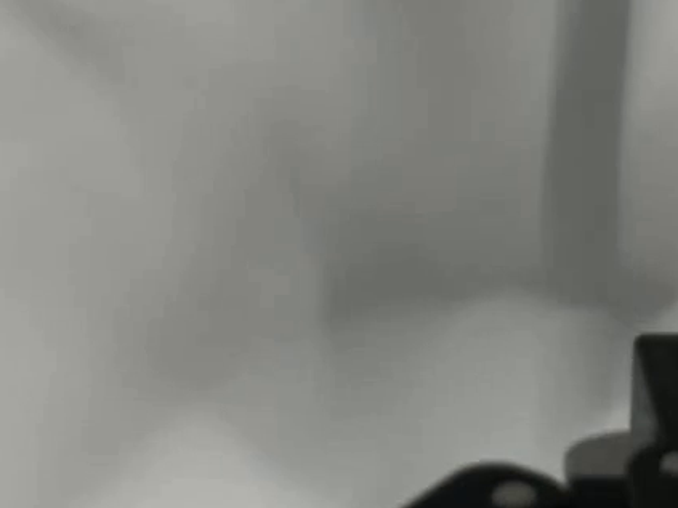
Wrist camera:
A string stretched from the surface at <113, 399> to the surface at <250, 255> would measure 0.037 m.
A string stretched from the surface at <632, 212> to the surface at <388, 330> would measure 0.048 m.
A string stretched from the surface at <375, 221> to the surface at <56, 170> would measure 0.052 m.
